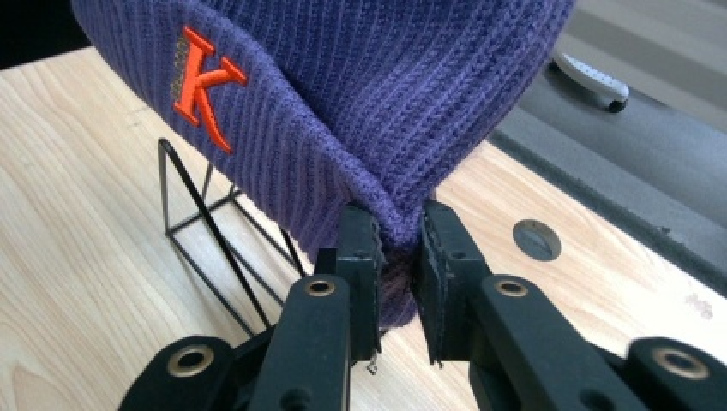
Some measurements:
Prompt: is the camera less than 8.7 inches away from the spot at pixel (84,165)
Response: no

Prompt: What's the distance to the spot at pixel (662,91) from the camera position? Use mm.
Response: approximately 1052 millimetres

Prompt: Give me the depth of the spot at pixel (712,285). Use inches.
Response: approximately 42.1 inches

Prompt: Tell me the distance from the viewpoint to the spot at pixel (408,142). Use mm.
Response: approximately 90 millimetres

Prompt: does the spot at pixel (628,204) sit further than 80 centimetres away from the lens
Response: yes

